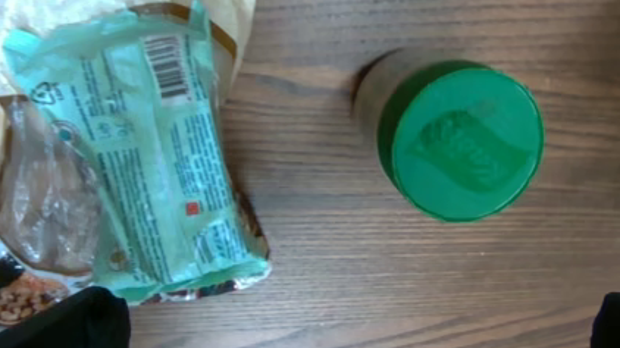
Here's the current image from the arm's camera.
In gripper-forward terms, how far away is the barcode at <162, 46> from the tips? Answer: 11.5 centimeters along the approach axis.
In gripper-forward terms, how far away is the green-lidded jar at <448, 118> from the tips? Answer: 10.3 centimeters along the approach axis.
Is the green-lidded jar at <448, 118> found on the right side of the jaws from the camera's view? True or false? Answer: True
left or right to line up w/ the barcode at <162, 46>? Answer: Going by the photo, left.
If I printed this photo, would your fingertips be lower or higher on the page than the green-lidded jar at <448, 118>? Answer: The fingertips are lower in the photo.
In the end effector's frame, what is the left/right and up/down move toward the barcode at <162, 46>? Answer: Go 7.4 centimeters to the left and 2.6 centimeters up.
